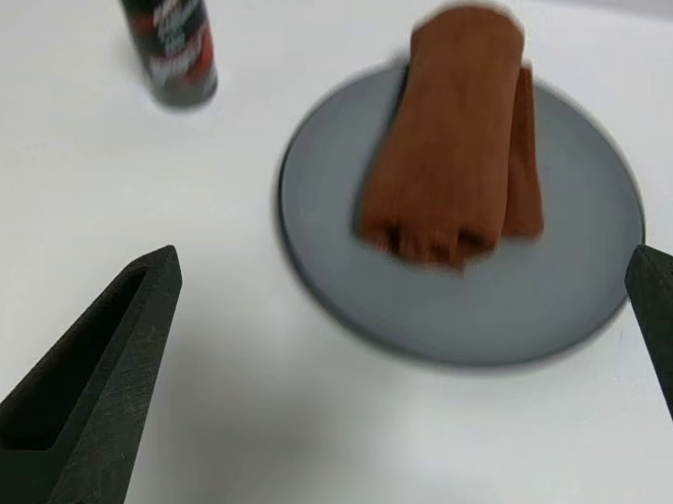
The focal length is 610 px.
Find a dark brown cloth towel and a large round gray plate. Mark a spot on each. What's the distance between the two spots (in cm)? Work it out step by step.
Dark brown cloth towel: at (450, 195), depth ≈ 32.9 cm
Large round gray plate: at (500, 314), depth ≈ 35.4 cm
Gap across the image ≈ 7.3 cm
Depth gap = 35.4 - 32.9 = 2.5 cm
Total distance = √(gap across the image² + depth gap²) = √(7.3² + 2.5²) = 7.7 cm
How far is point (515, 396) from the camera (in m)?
0.339
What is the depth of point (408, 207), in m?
0.329
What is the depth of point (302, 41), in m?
0.466
